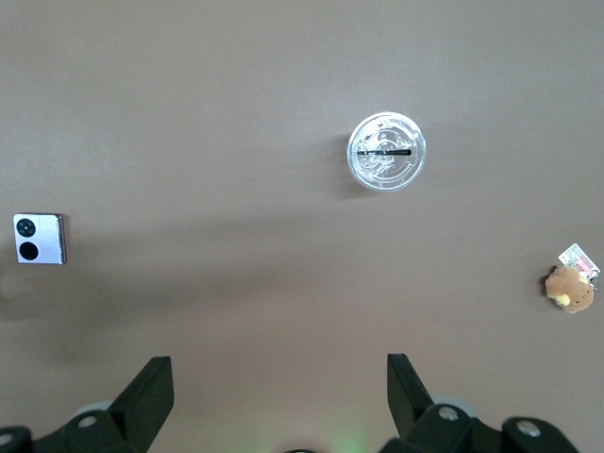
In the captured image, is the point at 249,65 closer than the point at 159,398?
No

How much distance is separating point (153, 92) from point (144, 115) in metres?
0.04

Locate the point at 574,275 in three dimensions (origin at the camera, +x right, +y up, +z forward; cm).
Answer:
(44.7, -7.8, 59.9)

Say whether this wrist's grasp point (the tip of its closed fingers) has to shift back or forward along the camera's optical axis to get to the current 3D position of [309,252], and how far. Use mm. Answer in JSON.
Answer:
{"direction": "forward", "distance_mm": 457}

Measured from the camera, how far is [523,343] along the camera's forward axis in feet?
2.12

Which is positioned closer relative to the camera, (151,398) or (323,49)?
(151,398)

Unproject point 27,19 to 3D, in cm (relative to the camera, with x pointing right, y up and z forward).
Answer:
(-42.6, 32.2, 56.0)

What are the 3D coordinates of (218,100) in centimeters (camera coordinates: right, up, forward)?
(-13.6, 20.2, 57.7)

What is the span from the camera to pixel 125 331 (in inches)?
25.71

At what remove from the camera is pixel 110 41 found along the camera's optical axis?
563 millimetres

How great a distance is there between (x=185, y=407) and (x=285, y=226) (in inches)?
15.52

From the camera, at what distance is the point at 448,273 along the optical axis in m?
0.62

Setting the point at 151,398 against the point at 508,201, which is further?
the point at 508,201

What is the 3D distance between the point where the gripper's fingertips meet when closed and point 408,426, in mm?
63

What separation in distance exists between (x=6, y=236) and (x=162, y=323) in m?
0.30

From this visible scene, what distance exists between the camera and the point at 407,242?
615 millimetres

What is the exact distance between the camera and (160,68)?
569 millimetres

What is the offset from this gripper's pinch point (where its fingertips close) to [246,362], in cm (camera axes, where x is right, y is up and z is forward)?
(-9.4, -18.5, 49.7)

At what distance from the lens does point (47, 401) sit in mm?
681

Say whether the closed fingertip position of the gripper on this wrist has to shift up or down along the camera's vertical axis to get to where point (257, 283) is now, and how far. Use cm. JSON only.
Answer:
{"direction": "down", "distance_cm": 3.6}

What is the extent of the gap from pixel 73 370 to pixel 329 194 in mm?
571

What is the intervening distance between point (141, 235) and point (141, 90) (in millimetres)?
237

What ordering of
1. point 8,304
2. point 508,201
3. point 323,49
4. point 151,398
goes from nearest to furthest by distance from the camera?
point 151,398, point 323,49, point 508,201, point 8,304

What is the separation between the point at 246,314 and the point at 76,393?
362 millimetres

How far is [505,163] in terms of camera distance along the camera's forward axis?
0.59 meters

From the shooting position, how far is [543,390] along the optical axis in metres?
0.66

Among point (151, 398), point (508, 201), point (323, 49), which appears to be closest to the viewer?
point (151, 398)
